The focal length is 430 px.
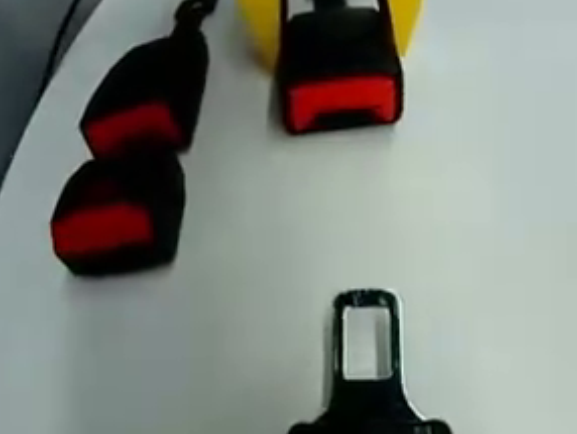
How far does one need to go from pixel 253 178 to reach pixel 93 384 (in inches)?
4.29

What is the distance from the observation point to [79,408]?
0.148 m

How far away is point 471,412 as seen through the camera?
0.124m

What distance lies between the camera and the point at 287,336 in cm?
14.9

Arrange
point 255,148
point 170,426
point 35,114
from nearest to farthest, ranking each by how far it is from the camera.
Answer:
1. point 170,426
2. point 255,148
3. point 35,114

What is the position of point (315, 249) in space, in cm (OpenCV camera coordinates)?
(1.0, 1.2, 16.4)

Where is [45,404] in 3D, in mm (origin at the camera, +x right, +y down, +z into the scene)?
(-110, 72, 151)

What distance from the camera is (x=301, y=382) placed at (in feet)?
0.457

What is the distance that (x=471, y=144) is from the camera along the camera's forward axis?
0.180 m

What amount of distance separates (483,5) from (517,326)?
0.722 feet

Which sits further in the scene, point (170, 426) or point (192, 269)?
point (192, 269)

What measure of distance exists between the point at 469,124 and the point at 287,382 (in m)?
0.141

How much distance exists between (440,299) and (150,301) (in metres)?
0.114

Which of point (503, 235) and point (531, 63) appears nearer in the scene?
point (503, 235)

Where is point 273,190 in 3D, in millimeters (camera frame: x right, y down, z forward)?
(-7, -11, 182)

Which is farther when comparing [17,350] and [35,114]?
[35,114]

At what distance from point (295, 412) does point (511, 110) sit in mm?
172

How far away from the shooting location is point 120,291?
0.171 m

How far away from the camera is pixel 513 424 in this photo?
0.118 meters

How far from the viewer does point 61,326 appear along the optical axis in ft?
0.552

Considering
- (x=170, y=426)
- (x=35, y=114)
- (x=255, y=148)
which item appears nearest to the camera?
(x=170, y=426)

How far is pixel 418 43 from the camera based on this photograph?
0.223m

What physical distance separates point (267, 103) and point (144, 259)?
97 mm
